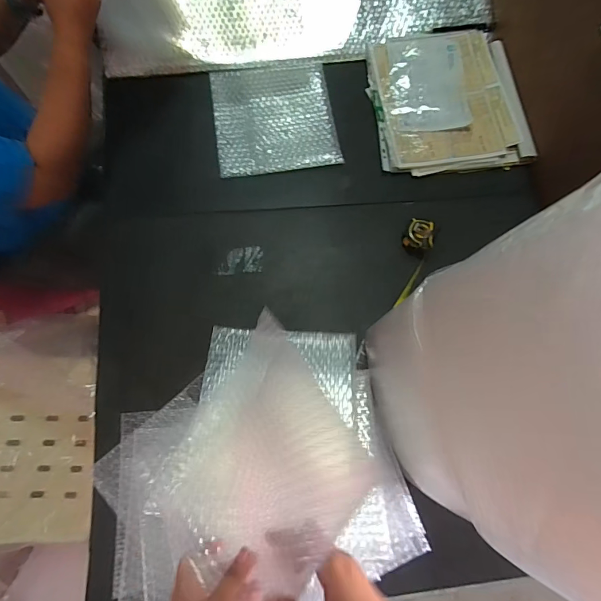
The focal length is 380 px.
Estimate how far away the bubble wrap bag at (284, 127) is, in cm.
76.0
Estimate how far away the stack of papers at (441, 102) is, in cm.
76.8
